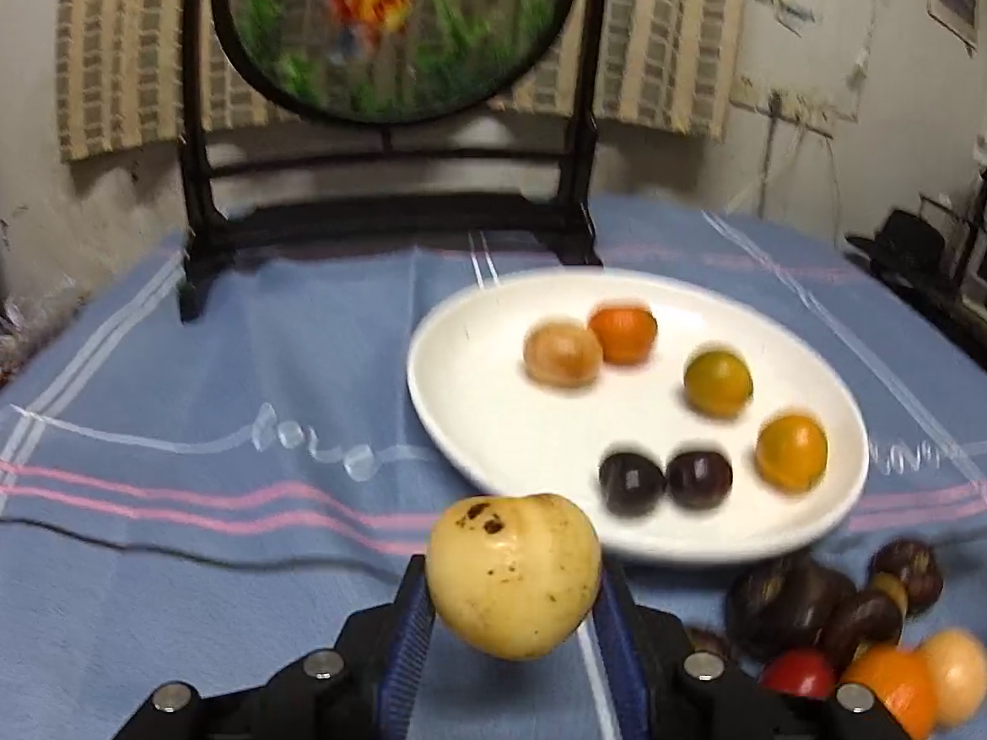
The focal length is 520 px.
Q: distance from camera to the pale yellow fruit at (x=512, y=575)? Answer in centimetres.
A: The range from the camera to the pale yellow fruit at (x=512, y=575) is 10 centimetres.
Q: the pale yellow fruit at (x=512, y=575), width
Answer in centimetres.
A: In reality, the pale yellow fruit at (x=512, y=575) is 4 centimetres wide.
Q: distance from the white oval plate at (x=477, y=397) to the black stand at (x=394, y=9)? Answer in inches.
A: The estimated distance from the black stand at (x=394, y=9) to the white oval plate at (x=477, y=397) is 13 inches.
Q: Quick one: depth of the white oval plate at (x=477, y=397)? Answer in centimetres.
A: The estimated depth of the white oval plate at (x=477, y=397) from the camera is 28 centimetres.
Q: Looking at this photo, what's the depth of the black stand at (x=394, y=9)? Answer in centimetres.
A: The z-distance from the camera to the black stand at (x=394, y=9) is 30 centimetres.
